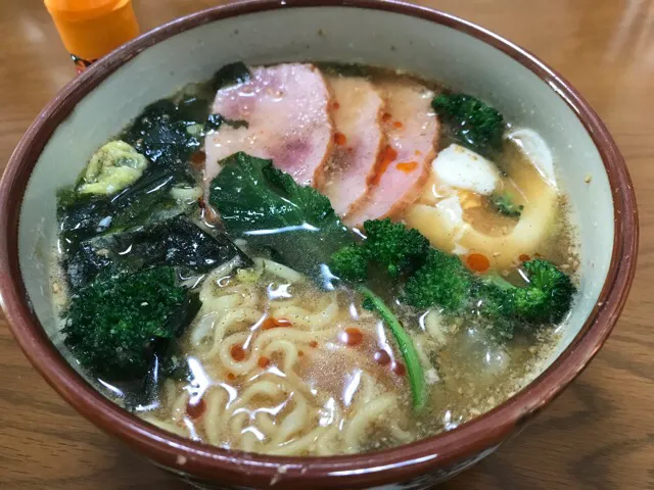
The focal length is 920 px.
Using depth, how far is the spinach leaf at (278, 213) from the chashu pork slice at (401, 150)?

About 5.3cm apart.

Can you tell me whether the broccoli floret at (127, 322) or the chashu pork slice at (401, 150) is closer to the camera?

Should be the broccoli floret.

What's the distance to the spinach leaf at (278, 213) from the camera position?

I'd estimate 31.0cm.

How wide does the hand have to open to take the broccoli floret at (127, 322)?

Close to 3.8cm.

